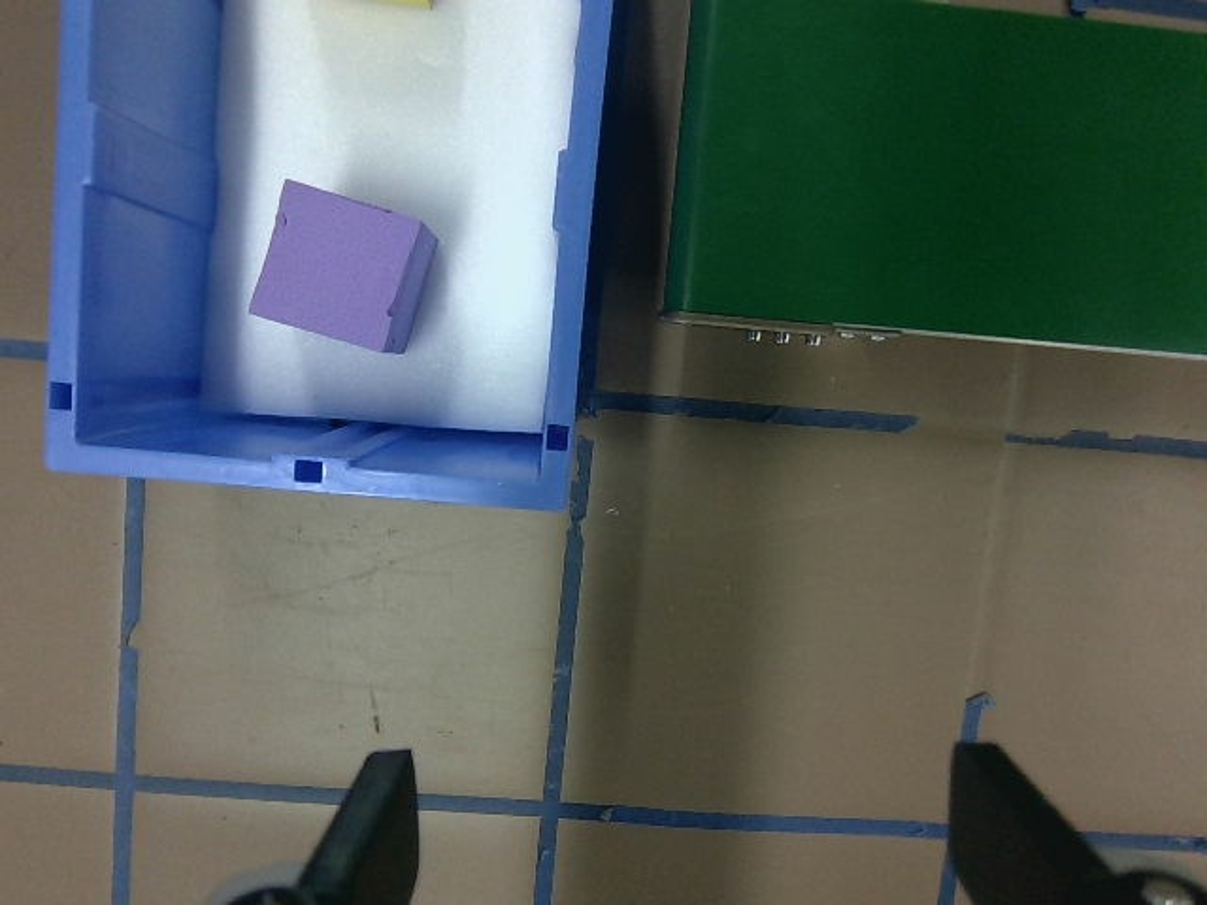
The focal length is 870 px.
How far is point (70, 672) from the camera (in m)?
0.490
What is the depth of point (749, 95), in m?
0.398
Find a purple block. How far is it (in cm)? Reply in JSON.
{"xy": [338, 264], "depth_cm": 38.1}
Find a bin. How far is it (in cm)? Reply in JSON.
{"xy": [323, 462], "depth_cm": 34.2}
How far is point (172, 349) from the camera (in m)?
0.410
